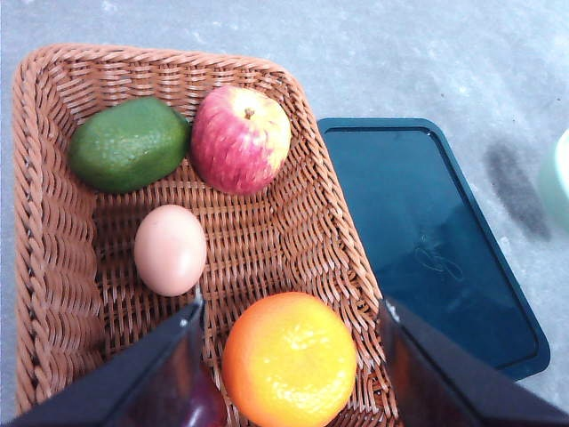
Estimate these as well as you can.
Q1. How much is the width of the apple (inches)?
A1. Around 2.6 inches.

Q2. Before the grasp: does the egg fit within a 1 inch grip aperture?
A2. No.

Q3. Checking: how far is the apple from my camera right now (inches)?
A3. Around 10.5 inches.

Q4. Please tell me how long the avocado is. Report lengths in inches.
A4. Around 3.2 inches.

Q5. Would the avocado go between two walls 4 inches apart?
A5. Yes.

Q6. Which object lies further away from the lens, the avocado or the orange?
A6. The avocado.

